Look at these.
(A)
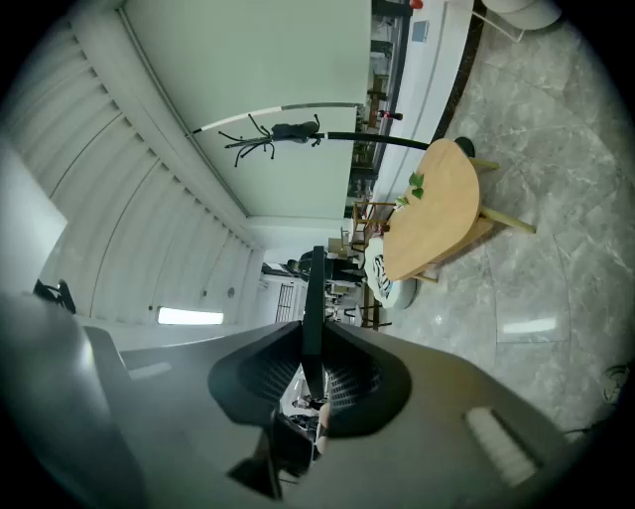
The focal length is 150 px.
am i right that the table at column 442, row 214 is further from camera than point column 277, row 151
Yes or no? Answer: No
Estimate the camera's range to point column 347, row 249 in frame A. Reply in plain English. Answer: It's 2.66 m away.
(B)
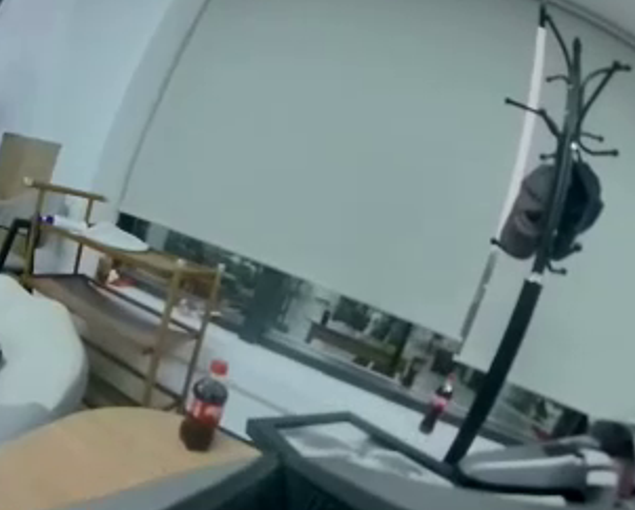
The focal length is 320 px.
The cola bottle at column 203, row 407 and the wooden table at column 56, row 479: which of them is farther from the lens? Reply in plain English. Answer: The cola bottle is further away.
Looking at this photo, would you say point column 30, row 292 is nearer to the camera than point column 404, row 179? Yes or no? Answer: Yes
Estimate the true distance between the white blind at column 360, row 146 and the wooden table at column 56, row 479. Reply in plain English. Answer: Approximately 1.40 m.
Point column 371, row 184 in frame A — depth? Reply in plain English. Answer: 1.85 m.
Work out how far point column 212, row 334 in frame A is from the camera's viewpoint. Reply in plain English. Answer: 2.25 m or so.
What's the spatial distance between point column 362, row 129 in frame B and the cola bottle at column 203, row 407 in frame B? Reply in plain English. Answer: ~1.25 m
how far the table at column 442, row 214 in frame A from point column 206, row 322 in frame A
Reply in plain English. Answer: Around 2.71 m, point to point.
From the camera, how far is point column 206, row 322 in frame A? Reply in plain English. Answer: Roughly 1.78 m.
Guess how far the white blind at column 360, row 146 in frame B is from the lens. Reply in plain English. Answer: Close to 1.34 m.
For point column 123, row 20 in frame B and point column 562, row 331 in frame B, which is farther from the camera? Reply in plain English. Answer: Point column 123, row 20 in frame B, by depth.
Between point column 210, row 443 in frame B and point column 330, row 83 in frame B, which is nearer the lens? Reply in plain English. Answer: It's point column 210, row 443 in frame B.
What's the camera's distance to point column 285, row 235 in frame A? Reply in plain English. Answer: That's 2.91 m.
